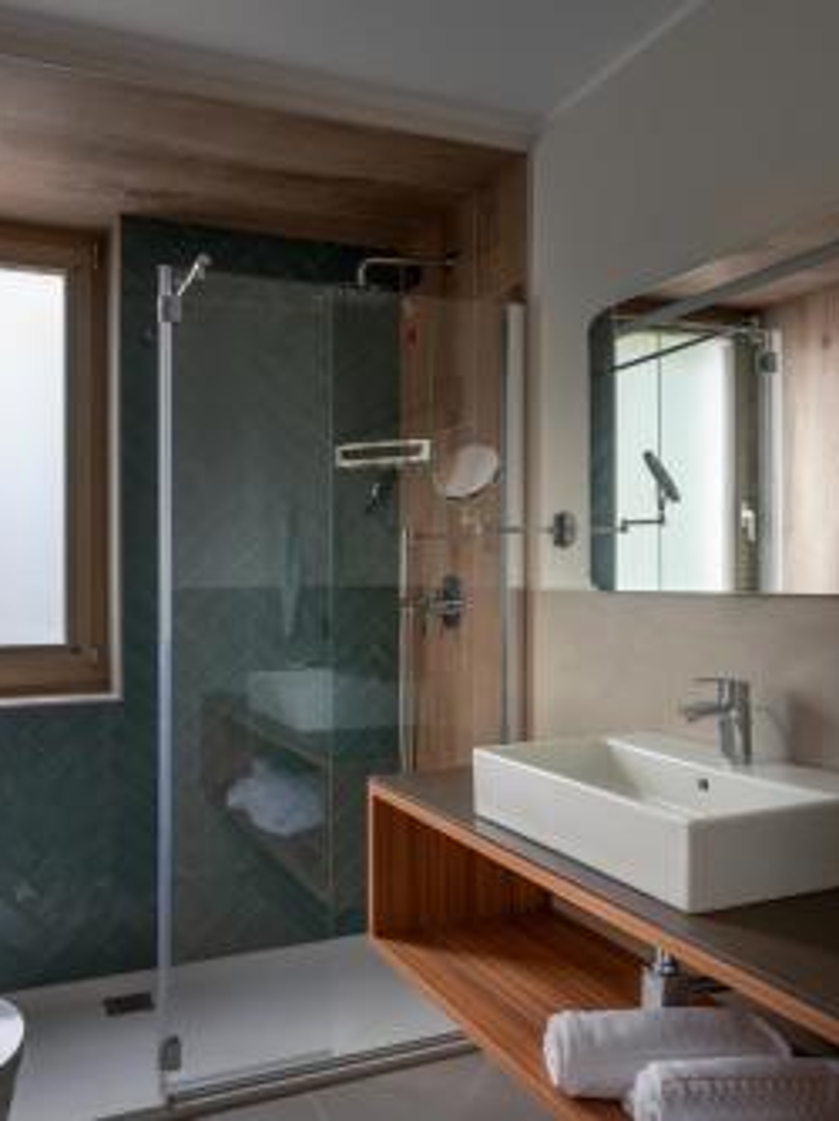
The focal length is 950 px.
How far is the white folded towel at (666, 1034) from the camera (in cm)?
142.7
